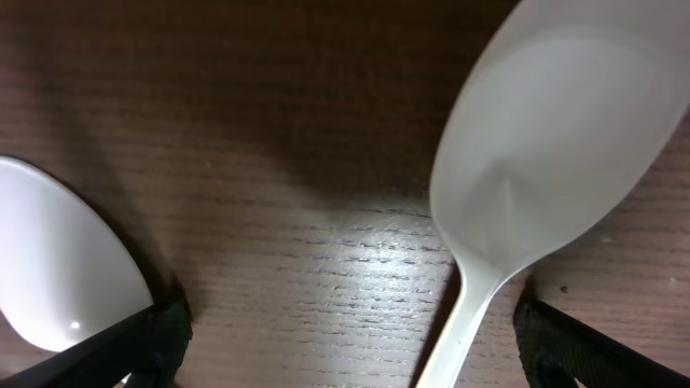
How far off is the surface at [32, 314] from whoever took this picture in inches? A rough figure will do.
3 inches
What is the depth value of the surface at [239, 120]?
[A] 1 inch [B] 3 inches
[B] 3 inches
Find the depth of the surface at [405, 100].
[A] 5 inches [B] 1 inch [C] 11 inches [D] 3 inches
[D] 3 inches
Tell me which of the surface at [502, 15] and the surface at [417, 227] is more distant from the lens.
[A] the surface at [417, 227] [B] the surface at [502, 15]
[A] the surface at [417, 227]
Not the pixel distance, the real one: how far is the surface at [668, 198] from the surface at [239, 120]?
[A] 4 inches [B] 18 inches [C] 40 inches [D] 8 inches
[A] 4 inches
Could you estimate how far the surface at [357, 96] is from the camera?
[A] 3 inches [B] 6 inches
[A] 3 inches
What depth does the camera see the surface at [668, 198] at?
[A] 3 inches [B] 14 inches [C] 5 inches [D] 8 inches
[A] 3 inches
